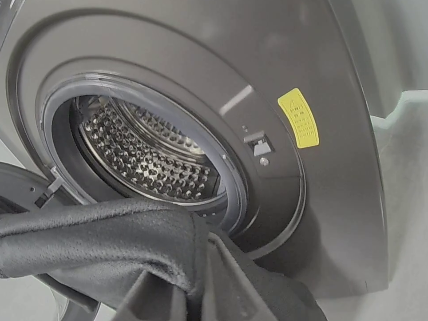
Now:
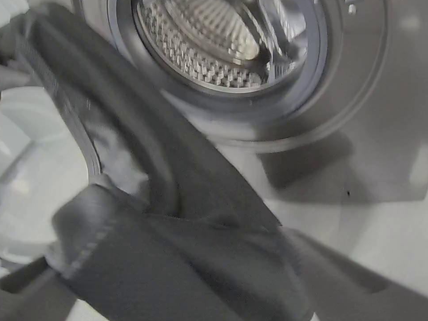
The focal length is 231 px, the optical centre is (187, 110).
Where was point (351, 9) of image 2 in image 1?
[263, 160]
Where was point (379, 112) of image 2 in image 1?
[314, 236]
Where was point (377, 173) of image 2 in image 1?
[329, 276]
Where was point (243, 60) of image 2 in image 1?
[196, 157]
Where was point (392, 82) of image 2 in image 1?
[321, 214]
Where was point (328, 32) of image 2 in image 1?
[244, 177]
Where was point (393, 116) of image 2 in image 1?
[330, 238]
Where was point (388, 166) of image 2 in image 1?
[338, 270]
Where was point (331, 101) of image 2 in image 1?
[263, 228]
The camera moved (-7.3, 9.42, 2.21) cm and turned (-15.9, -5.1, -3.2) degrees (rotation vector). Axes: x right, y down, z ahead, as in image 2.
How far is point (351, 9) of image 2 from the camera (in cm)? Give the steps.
Same point in image 1: (263, 160)
Lens distortion: too large to triangulate
Depth by eye ~ 19.1 cm
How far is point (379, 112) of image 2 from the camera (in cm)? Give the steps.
Same point in image 1: (314, 236)
Lens distortion: too large to triangulate
Depth by eye ~ 24.8 cm
